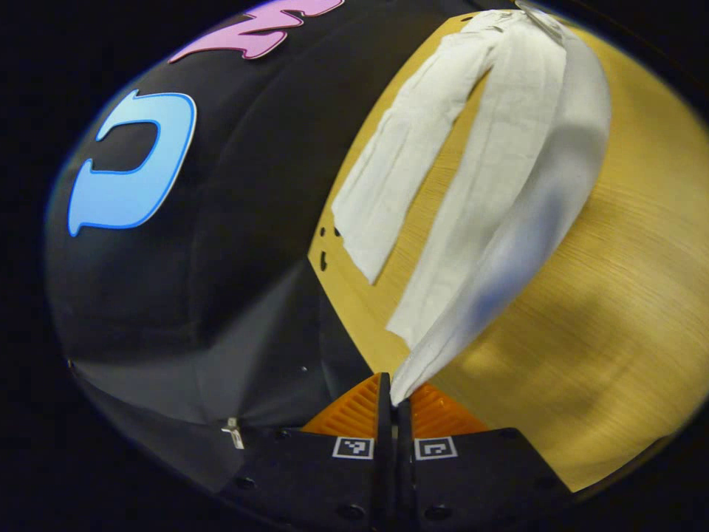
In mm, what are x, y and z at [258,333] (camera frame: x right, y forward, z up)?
(-250, 543, -188)

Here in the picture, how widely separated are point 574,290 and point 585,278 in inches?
0.54

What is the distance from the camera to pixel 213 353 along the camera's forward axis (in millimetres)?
480

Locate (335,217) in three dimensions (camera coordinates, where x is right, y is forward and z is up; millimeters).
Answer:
(-42, 486, 114)

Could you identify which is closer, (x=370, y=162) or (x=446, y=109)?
(x=446, y=109)

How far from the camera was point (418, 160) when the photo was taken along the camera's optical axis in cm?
28.9

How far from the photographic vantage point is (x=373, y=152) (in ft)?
1.304

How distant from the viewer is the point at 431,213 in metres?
0.257

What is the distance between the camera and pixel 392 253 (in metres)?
0.309

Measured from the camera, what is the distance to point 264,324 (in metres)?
0.554

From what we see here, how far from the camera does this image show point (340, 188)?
0.515m

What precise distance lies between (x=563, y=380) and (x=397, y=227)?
0.273m

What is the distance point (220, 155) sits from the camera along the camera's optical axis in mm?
345

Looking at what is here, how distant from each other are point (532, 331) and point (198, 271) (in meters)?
0.563

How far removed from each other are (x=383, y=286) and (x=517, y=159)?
0.779ft

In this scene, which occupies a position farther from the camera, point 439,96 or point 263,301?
point 263,301

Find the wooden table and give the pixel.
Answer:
(634, 295)

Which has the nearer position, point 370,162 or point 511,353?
point 511,353
